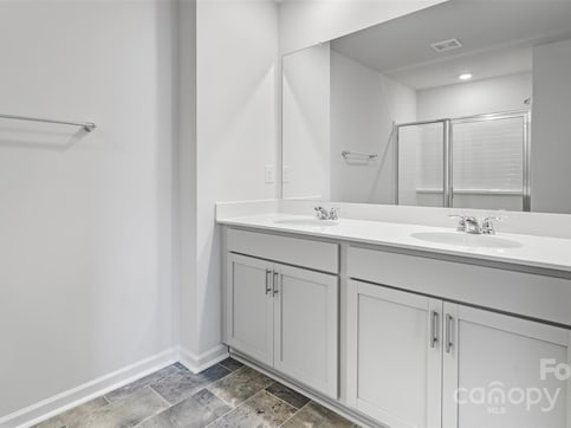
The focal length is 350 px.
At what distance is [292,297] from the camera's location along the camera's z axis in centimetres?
175

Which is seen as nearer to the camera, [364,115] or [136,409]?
[136,409]

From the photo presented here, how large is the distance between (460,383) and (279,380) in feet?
3.21

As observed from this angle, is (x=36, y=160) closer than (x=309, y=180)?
Yes

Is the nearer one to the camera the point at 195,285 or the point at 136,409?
the point at 136,409

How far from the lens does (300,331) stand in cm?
170

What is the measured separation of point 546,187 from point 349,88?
1.19 metres

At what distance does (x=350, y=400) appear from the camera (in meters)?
1.51

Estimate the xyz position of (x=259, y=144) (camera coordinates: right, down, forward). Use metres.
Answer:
(-0.18, -0.47, 2.38)

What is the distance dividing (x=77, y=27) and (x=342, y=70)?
4.73 ft

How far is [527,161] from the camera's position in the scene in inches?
61.4

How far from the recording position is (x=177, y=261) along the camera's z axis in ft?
6.93

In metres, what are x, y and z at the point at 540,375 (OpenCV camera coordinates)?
(0.76, 0.48, 1.05)

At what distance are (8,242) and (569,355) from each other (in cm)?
205

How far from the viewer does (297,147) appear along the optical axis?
2.44 meters

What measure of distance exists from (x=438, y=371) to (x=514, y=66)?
1.35m

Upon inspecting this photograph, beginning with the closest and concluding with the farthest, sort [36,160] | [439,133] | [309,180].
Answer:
[36,160]
[439,133]
[309,180]

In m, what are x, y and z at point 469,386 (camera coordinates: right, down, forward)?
(0.62, 0.58, 1.19)

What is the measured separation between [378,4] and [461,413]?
6.63ft

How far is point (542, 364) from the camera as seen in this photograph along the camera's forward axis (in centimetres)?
105

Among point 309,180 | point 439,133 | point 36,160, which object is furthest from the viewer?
point 309,180

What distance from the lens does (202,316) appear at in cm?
205

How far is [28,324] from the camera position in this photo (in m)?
1.55
